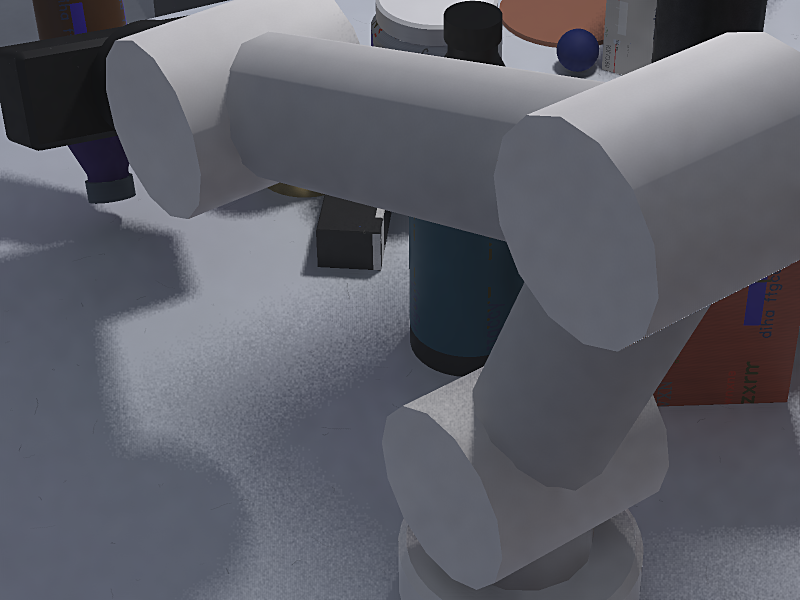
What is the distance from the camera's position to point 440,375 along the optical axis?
1012 millimetres

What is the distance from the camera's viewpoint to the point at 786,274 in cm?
93.4

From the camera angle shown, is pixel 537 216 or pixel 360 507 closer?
pixel 537 216

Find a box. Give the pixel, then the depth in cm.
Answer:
(351, 234), 107.5 cm

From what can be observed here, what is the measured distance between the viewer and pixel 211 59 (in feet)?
2.696

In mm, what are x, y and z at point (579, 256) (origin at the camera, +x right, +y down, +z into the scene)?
(64, -16, 638)

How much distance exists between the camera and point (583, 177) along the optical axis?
2.026 ft

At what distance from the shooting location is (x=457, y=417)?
2.568 feet

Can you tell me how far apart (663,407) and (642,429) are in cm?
18.6

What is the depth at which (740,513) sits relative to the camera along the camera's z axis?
0.923 meters

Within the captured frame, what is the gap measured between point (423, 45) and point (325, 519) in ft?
1.008

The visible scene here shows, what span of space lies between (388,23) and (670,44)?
17.5 centimetres

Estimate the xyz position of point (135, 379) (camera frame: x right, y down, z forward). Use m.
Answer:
(-0.151, 0.045, 1.012)

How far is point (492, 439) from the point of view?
0.774 meters

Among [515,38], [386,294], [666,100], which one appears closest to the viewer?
[666,100]

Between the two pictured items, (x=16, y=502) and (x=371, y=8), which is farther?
(x=371, y=8)

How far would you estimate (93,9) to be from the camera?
42.07 inches

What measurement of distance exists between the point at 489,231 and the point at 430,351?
0.303m
